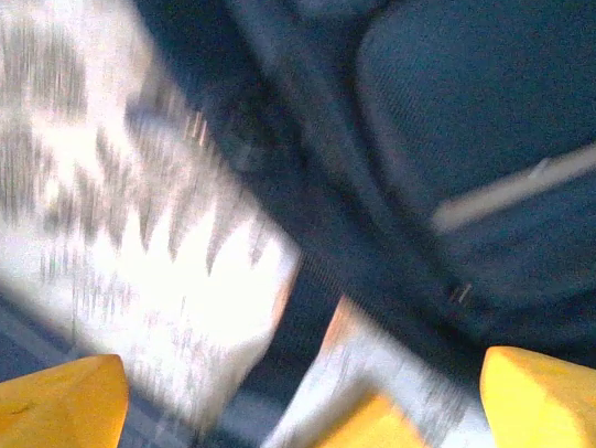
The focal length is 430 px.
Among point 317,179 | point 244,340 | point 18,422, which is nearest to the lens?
point 18,422

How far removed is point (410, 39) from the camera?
0.194m

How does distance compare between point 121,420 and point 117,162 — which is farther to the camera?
point 117,162

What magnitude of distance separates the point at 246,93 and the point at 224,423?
14.5 centimetres

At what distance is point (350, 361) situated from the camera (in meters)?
0.220

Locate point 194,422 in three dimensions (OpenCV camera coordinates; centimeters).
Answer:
(-4.8, 9.2, 20.0)

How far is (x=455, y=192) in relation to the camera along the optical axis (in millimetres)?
191

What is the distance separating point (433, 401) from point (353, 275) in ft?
0.305

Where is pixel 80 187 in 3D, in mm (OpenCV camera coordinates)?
(-105, -18, 206)

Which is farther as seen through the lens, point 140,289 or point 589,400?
point 140,289

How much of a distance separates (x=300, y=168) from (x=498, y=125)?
0.315 feet

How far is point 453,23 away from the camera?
200 millimetres

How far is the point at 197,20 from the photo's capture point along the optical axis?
0.615 feet

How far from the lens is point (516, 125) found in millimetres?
201

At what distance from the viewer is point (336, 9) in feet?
0.634

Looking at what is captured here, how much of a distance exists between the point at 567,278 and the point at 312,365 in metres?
0.126

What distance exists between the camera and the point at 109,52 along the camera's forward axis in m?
0.220
